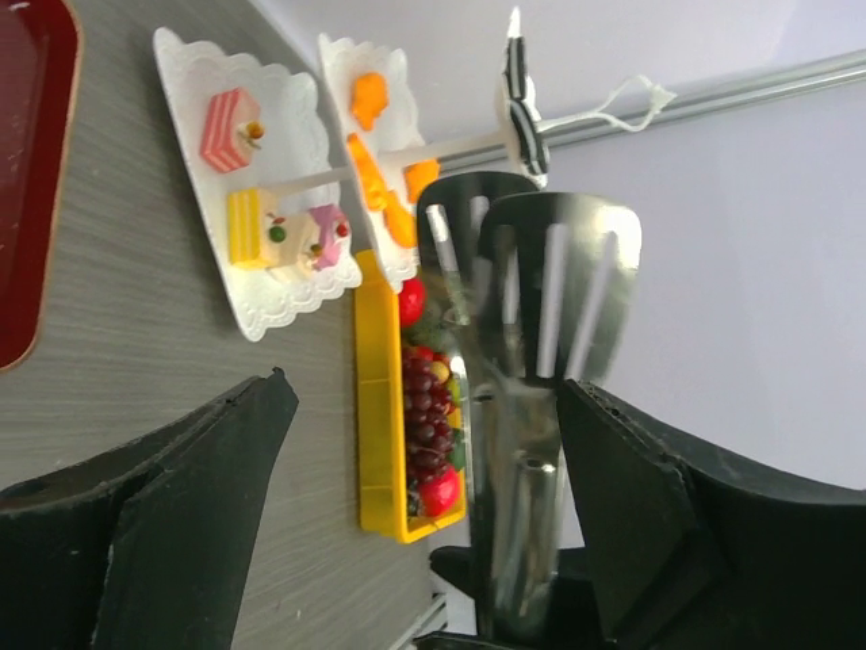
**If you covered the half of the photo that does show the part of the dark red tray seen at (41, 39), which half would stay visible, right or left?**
right

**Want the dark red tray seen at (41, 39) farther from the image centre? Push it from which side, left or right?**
right

